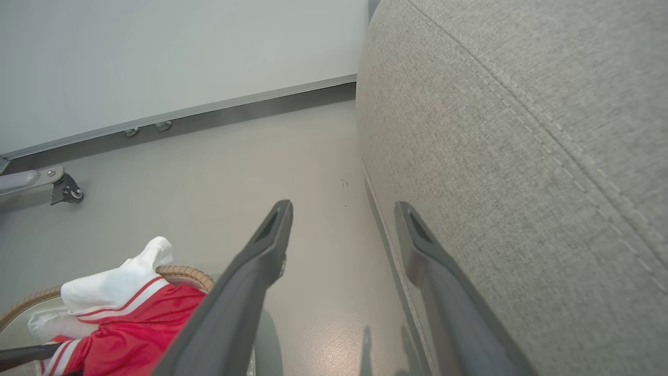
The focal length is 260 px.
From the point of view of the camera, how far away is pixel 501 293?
123 mm

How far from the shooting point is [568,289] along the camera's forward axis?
97 mm

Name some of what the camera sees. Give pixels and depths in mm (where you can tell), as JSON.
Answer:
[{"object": "small caster", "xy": [66, 190], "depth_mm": 557}, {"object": "dark baseboard", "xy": [235, 112]}]

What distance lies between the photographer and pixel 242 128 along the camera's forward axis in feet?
2.201

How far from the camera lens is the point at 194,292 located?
0.294 metres

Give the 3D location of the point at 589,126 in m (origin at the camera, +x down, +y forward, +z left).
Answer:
(-0.033, 0.102, -0.106)

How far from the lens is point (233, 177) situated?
57.7cm

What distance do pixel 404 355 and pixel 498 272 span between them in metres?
0.290

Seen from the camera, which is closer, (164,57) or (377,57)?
(377,57)

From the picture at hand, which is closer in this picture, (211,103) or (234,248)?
(234,248)

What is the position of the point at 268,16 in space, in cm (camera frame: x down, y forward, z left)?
(-36.8, 48.7, 13.1)

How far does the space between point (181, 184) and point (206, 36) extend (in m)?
0.315

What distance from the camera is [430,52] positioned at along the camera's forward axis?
0.589 ft

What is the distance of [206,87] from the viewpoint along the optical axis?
22.71 inches

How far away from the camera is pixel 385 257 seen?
1.431 feet

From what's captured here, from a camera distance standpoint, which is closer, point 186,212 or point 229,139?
point 186,212

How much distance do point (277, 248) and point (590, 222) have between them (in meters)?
0.117

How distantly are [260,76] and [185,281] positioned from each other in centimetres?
47.8
